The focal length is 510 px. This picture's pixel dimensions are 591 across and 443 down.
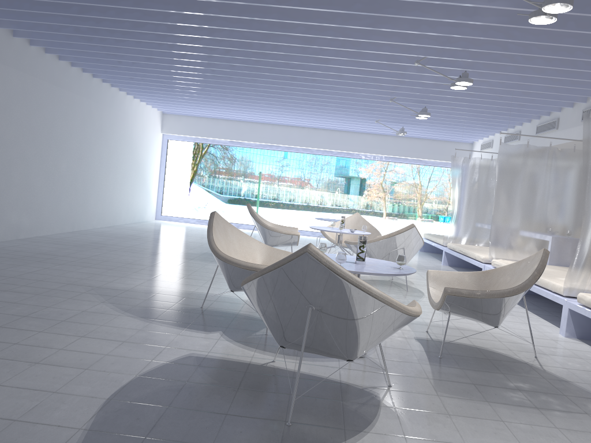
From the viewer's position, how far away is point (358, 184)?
1327cm

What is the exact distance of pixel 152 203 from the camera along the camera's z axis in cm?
1160

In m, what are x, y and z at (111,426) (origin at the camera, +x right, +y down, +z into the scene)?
(-0.70, 0.78, 1.96)

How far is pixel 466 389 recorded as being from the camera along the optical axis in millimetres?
2770

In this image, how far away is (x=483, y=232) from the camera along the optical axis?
28.4 ft

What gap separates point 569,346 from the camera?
13.0ft

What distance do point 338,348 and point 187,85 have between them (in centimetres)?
664

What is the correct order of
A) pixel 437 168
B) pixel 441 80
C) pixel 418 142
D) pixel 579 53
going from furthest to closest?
pixel 437 168, pixel 418 142, pixel 441 80, pixel 579 53

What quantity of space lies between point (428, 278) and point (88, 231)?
244 inches

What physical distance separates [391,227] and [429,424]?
11.2 m

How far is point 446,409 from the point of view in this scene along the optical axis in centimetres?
246

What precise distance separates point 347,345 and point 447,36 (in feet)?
11.6

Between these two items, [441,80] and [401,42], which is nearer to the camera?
[401,42]

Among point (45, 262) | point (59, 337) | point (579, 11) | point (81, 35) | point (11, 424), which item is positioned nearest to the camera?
point (11, 424)

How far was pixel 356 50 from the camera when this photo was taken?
5.17 metres

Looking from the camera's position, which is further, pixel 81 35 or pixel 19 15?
pixel 81 35

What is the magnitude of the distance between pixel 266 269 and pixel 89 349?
3.97 feet

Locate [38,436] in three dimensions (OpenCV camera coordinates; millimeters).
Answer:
(-917, 768, 1830)

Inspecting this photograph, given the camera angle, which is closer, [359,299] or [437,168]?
[359,299]

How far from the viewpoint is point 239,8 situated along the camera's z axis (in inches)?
178

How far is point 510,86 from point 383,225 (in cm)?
739

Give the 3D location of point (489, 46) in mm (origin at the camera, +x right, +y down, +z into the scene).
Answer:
(1796, -1624, 4746)

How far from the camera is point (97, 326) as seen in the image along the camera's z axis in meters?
3.21
